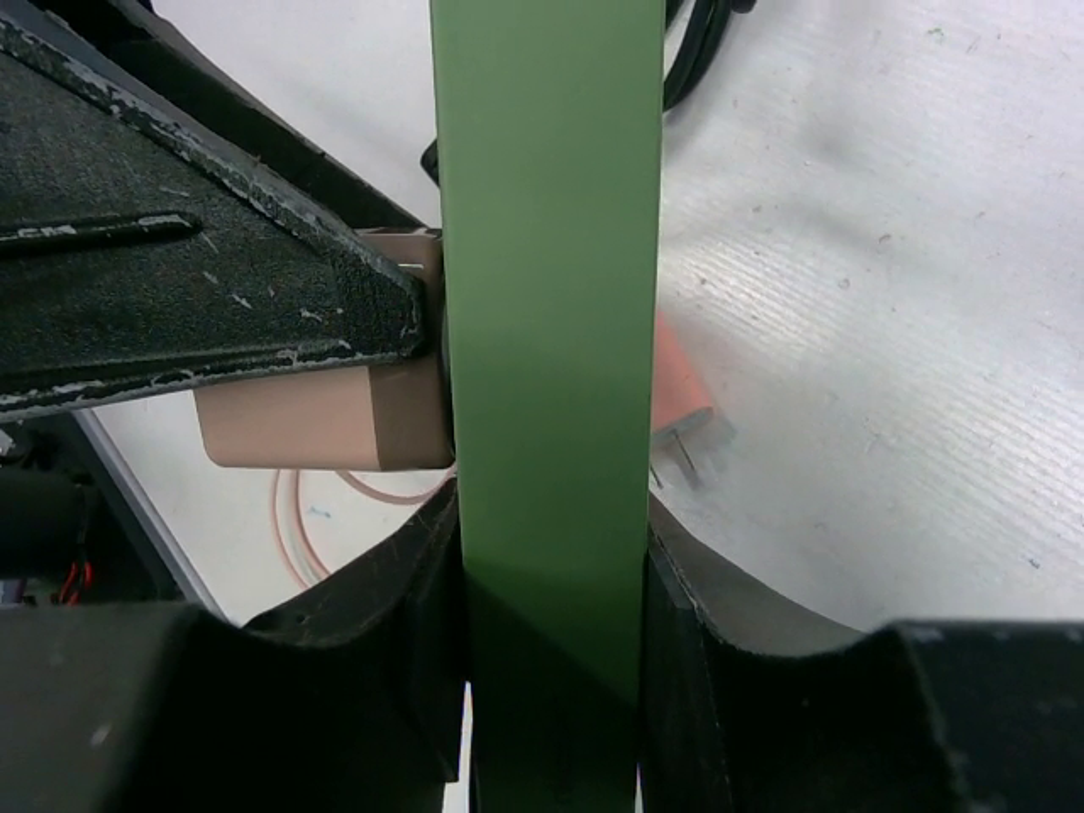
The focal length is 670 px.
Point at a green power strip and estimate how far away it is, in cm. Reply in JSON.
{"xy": [547, 85], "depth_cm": 8.5}
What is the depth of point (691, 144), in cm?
25.2
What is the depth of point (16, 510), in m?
0.349
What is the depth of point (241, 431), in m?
0.112
